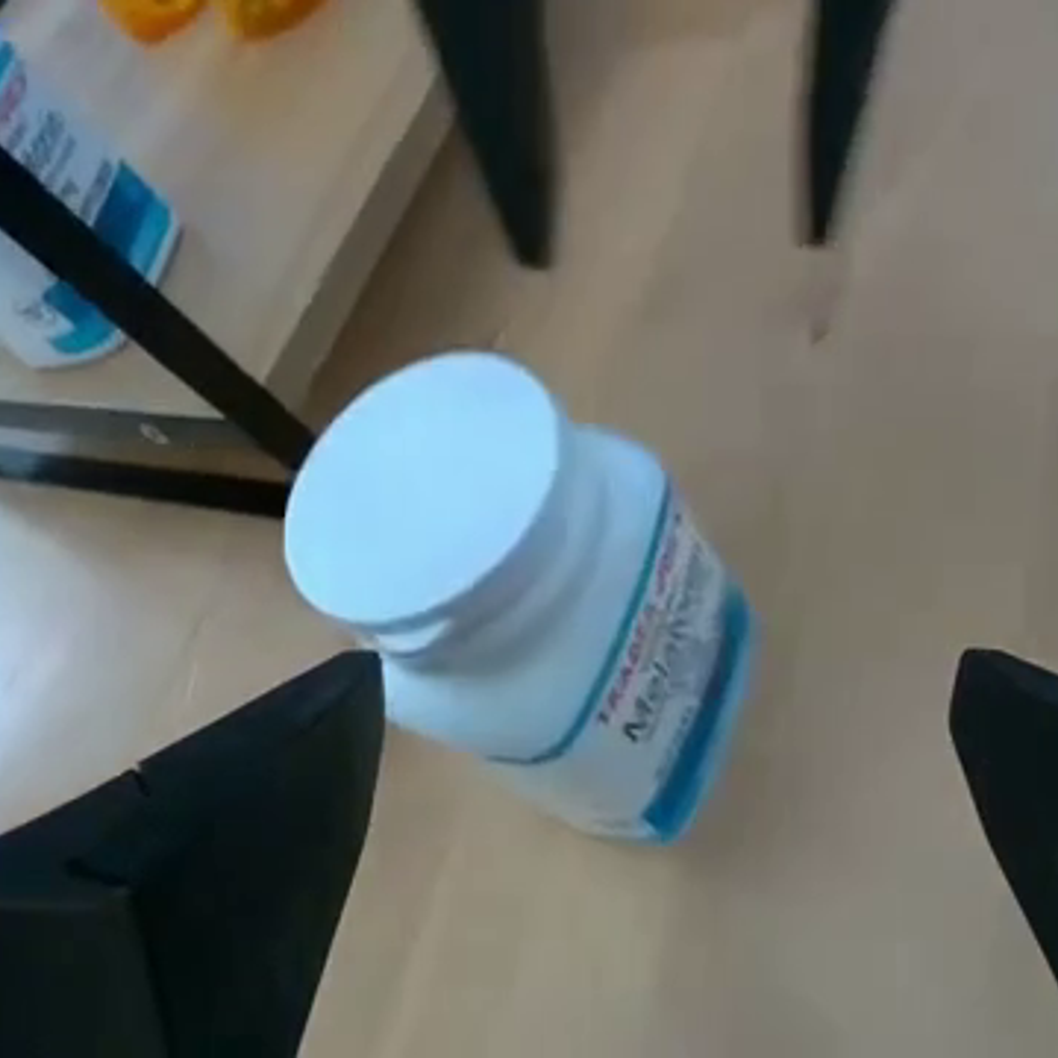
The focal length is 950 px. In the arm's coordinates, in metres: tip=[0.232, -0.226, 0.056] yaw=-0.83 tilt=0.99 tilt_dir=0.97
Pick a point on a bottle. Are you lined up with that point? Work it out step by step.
Bottle: pixel (521, 601)
Spot straight below the gripper: (763, 860)
Gap right in the image ≈ -0.014 m
Gap up in the image ≈ 0.011 m
Image right, in the arm's axes = (cos(yaw), sin(yaw)) = (cos(-0.83), sin(-0.83)) = (0.675, -0.738)
Image up, in the arm's axes = (-sin(yaw), cos(yaw)) = (0.738, 0.675)
Move = gap right · image right + gap up · image up = -0.014 · (0.675, -0.738) + 0.011 · (0.738, 0.675) = (-0.001, 0.018) m
Goal = tip + move = (0.232, -0.226) + (-0.001, 0.018) = (0.231, -0.208) m
Distance to move = √((-0.001)² + 0.018²) = 0.018 m
Lined up (within 0.02 m)? 0.018 < 0.02, so yes
